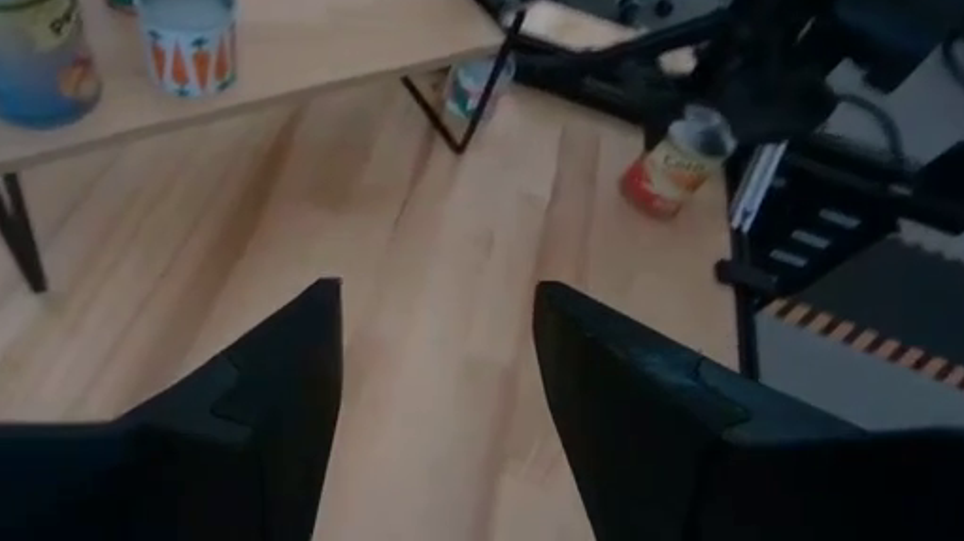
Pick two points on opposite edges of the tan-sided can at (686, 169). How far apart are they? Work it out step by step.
Real span ≈ 5.6 cm
Edges: (659, 144), (702, 184)
Span in the image = √((702 − 659)² + (184 − 144)²) = 59 px
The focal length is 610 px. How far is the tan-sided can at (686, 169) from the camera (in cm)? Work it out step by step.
Distance from the camera = focal length × real span ÷ span in the image = 610 × 5.6 ÷ 59 = 57.9 cm
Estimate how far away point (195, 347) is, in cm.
46.7
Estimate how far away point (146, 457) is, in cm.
3.7
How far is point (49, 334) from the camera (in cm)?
45.2
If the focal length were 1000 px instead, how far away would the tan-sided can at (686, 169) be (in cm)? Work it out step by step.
Distance from the camera = focal length × real span ÷ span in the image = 1000 × 5.6 ÷ 59 = 94.9 cm
